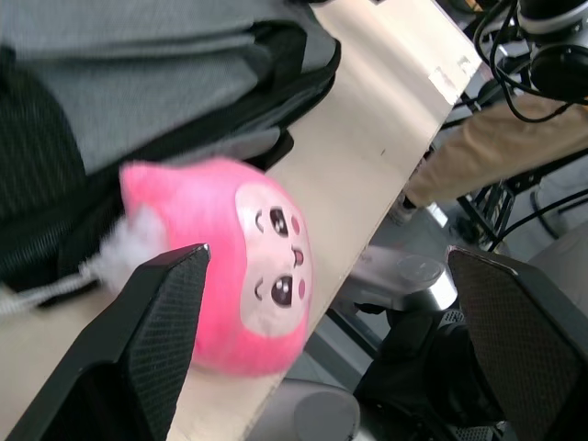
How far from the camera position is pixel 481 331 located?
86mm

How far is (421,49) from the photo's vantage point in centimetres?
48.0

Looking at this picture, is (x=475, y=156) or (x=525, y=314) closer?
(x=525, y=314)

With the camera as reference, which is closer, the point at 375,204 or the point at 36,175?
the point at 36,175

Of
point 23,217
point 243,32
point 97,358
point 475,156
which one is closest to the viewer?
point 97,358

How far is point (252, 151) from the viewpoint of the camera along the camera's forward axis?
220 millimetres

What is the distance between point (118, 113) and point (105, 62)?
3.1 centimetres

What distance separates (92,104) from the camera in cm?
14.7

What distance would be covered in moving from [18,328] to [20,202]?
4.6 cm

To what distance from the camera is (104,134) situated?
0.470ft

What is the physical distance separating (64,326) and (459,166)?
41.54 inches

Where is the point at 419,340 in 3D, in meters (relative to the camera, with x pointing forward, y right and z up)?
(0.393, 0.136, -0.131)

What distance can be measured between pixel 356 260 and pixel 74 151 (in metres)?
0.169

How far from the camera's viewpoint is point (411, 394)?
349 mm

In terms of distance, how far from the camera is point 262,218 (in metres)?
0.158

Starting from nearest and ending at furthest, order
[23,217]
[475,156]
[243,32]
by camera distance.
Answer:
[23,217] < [243,32] < [475,156]

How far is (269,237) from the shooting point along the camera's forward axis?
6.20 inches

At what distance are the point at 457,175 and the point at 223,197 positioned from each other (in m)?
1.011

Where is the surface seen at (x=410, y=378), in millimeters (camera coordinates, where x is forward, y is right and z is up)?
(363, 117, -160)

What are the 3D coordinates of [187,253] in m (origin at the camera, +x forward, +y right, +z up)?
(0.088, -0.026, -0.008)

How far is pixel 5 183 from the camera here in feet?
0.396

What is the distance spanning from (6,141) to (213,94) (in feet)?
0.305

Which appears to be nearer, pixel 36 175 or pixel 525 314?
pixel 525 314
